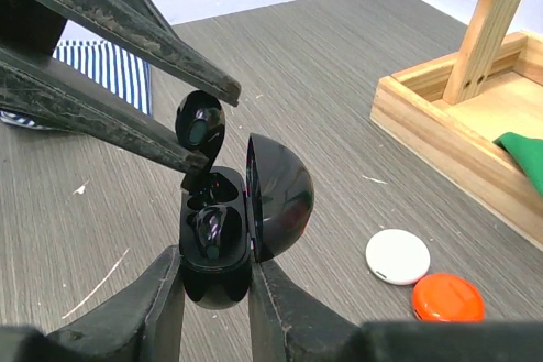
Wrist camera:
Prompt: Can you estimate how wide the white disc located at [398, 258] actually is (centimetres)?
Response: 4.9

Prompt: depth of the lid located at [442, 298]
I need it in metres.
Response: 0.311

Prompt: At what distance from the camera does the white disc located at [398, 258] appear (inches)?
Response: 13.5

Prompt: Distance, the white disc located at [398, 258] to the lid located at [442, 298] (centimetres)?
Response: 4.5

